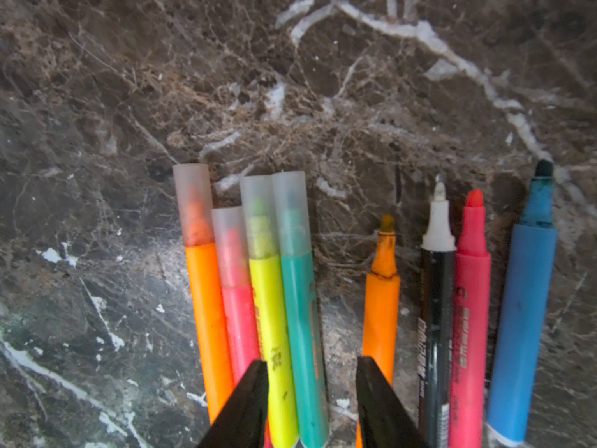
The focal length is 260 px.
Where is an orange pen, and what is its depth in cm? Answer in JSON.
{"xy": [192, 174], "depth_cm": 12.0}
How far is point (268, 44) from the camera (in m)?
0.12
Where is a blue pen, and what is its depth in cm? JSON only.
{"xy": [534, 232], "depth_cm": 10.9}
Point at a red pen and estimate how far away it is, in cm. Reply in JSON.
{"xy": [472, 257], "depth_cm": 11.2}
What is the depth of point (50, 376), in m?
0.16
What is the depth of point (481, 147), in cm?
11.8
